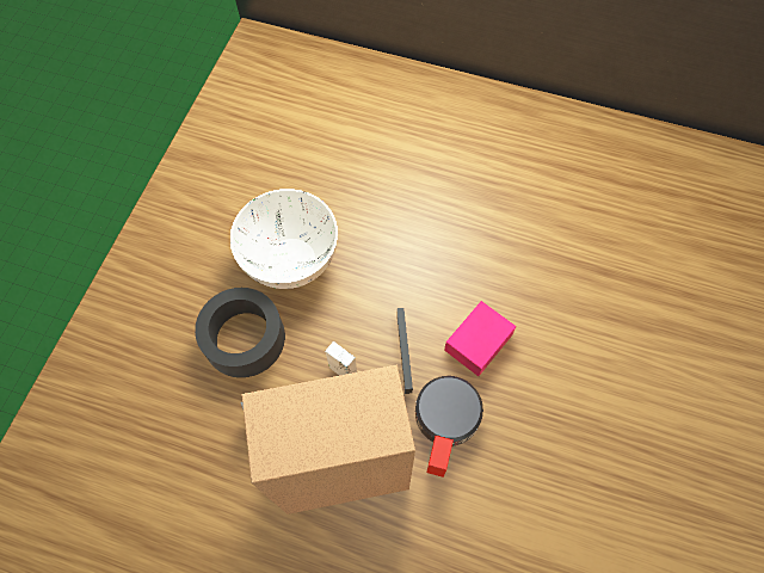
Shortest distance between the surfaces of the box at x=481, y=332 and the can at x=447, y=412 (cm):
2.4cm
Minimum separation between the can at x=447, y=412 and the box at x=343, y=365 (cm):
8.8cm
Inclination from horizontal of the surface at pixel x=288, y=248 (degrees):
0 degrees
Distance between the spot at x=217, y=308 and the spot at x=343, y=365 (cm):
19.0cm
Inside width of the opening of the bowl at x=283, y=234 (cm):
13.9cm
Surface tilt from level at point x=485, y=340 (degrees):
0 degrees
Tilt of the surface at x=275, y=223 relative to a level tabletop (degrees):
56 degrees
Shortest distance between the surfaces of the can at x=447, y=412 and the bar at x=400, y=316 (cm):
1.1cm
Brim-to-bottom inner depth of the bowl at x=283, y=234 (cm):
7.3cm
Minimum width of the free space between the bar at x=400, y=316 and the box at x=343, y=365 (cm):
6.0cm
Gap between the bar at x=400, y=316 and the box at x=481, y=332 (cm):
4.9cm
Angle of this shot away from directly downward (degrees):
25 degrees
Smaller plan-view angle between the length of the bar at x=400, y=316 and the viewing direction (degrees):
4 degrees
